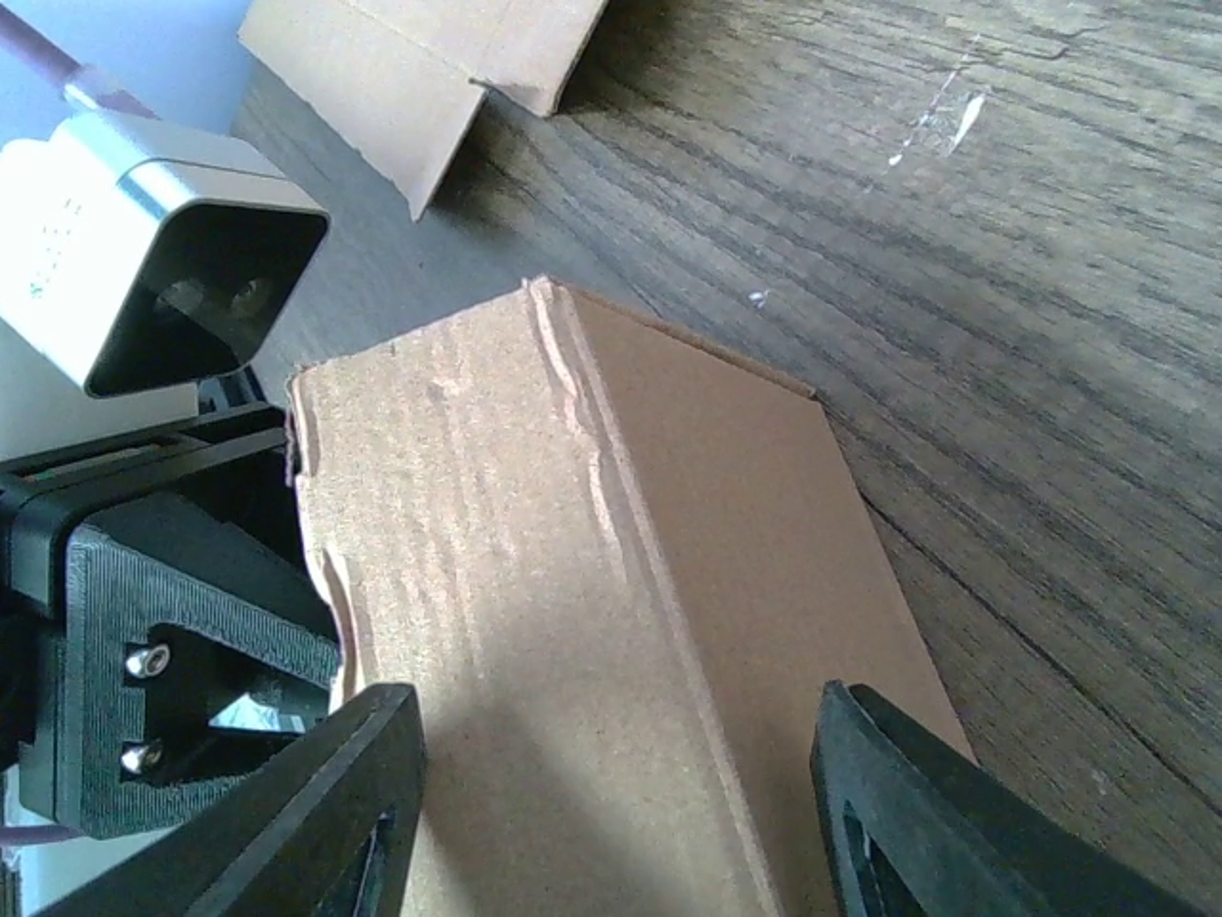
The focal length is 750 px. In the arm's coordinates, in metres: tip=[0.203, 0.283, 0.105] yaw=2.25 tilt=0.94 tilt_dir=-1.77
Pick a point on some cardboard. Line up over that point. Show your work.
Cardboard: pixel (583, 524)
Going straight down, the gripper lands at: (619, 727)
Gap right in the picture ≈ 0.000 m
Gap up in the picture ≈ 0.026 m
Picture right, in the arm's axes = (cos(yaw), sin(yaw)) = (cos(2.25), sin(2.25)) = (-0.628, 0.778)
Picture up, in the arm's axes = (-sin(yaw), cos(yaw)) = (-0.778, -0.628)
Move = gap right * picture right + gap up * picture up = 0.000 * (-0.628, 0.778) + 0.026 * (-0.778, -0.628) = (-0.020, -0.016) m
New position = tip + move = (0.203, 0.283) + (-0.020, -0.016) = (0.183, 0.267) m
Length of the move = sqrt((-0.020)^2 + (-0.016)^2) = 0.026 m
Lined up before moving (within 0.02 m)? 0.026 >= 0.02, so no
